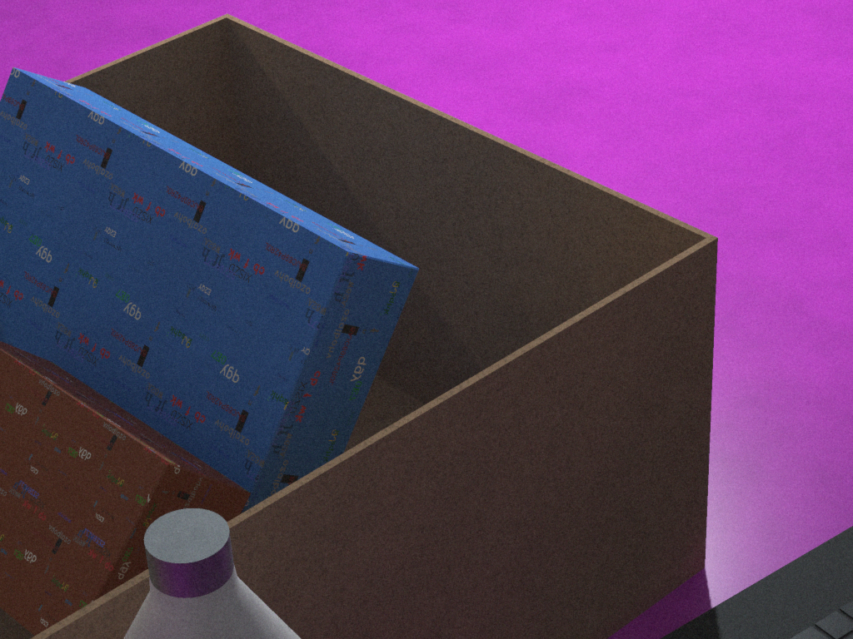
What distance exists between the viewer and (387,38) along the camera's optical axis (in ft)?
5.709

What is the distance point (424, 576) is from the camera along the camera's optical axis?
3.174 ft

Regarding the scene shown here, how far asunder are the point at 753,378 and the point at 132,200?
44.4cm

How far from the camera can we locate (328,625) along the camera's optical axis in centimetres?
93.0

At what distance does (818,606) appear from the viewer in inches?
43.47

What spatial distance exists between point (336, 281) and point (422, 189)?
235 millimetres

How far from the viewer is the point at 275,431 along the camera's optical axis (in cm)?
98.4

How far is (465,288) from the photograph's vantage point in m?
1.206

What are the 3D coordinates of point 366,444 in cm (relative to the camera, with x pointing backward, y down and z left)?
(-90.1, 5.6, 2.7)

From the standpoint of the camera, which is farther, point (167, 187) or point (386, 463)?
point (167, 187)

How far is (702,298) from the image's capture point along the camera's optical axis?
41.07 inches

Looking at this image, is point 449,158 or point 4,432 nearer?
point 4,432

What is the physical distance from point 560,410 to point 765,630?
0.641ft

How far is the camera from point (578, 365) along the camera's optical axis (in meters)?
0.989

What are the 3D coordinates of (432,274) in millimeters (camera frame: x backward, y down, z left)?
(-1225, -27, -4)

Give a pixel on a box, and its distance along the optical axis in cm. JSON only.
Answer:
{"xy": [187, 286], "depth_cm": 103.5}

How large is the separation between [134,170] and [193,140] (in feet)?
0.747

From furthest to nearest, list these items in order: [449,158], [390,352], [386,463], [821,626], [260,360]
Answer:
[390,352]
[449,158]
[821,626]
[260,360]
[386,463]
